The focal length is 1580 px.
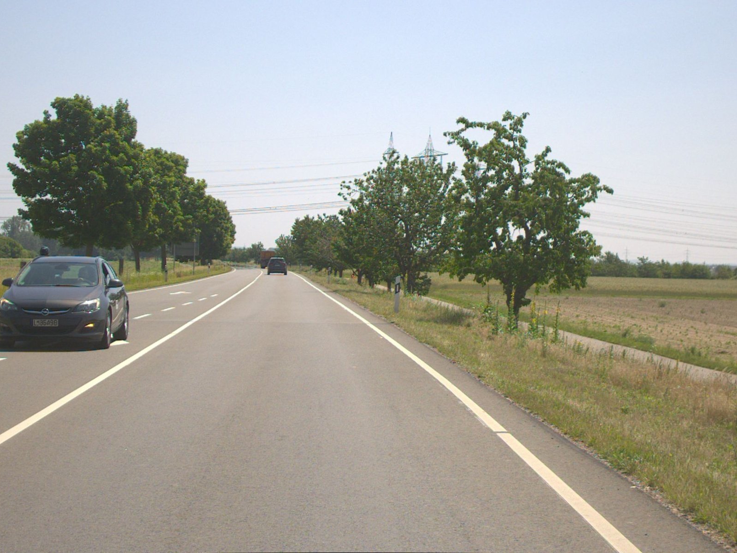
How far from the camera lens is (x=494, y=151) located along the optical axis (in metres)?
39.5

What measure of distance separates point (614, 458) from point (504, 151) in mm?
28309

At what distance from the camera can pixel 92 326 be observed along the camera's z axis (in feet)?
83.9

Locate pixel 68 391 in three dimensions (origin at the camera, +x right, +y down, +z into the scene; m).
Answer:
(-3.32, 1.26, 17.42)

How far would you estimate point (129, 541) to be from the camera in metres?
8.41

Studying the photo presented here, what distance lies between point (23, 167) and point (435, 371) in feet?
196

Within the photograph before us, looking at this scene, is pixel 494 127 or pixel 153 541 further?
pixel 494 127

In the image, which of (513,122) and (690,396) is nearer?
(690,396)

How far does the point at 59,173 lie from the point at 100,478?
6696 centimetres

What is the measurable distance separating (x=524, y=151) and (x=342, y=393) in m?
22.9

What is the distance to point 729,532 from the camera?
29.0 feet

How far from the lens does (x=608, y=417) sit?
1527 cm

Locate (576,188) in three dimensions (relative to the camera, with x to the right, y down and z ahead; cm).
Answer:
(524, -221, 3981)

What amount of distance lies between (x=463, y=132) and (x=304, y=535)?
32.7 metres

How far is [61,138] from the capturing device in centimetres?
7836

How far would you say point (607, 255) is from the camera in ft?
127

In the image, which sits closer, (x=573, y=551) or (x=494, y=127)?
(x=573, y=551)

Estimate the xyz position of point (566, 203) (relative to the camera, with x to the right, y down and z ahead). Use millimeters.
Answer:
(4969, -1814, 39751)

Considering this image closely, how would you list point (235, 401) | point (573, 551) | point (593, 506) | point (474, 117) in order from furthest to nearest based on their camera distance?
point (474, 117) > point (235, 401) > point (593, 506) > point (573, 551)

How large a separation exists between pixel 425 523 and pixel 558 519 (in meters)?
0.85

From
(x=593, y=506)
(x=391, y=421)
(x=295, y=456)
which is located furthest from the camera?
(x=391, y=421)

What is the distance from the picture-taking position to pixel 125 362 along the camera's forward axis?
21.8 m

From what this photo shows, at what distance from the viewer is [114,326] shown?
2580 centimetres
